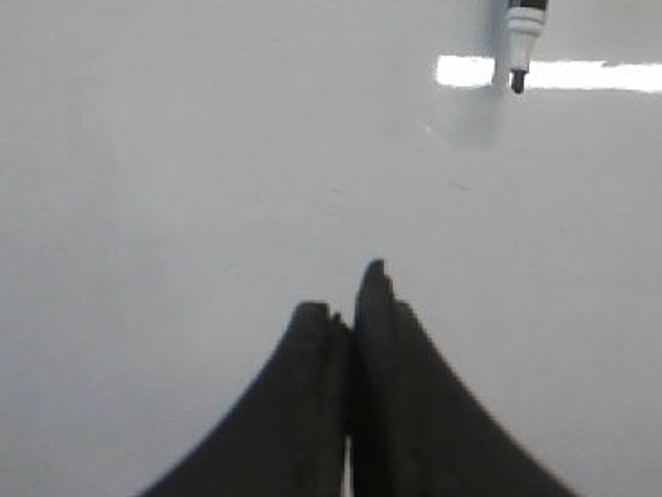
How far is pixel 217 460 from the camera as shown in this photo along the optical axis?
8.1 centimetres

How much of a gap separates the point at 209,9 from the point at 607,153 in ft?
0.545

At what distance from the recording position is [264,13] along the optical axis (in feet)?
1.112

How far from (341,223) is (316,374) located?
0.245 m

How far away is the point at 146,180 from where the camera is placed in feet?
1.143

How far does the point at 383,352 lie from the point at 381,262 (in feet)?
0.759

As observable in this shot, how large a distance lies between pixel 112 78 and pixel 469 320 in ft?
0.557

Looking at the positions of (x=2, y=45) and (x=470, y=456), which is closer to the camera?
(x=470, y=456)

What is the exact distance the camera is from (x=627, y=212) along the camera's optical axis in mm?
343

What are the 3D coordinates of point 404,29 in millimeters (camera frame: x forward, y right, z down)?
(338, 29, -86)

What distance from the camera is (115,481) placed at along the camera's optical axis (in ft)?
1.184

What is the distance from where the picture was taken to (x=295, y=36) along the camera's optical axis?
340 millimetres

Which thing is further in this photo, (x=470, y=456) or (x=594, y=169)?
(x=594, y=169)

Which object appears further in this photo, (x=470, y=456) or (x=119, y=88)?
(x=119, y=88)

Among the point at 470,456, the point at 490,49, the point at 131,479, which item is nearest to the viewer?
the point at 470,456

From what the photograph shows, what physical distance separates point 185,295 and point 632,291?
0.576ft

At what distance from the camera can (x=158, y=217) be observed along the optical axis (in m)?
0.350

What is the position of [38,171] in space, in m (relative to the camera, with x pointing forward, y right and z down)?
(0.349, -0.115, -0.031)

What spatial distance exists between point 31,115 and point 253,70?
89 millimetres

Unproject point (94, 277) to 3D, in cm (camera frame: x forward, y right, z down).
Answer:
(35.3, -9.3, 1.1)

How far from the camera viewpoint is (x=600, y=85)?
337 mm

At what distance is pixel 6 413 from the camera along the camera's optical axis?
360 millimetres

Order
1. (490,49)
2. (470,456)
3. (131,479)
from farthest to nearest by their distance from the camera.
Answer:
(131,479) → (490,49) → (470,456)
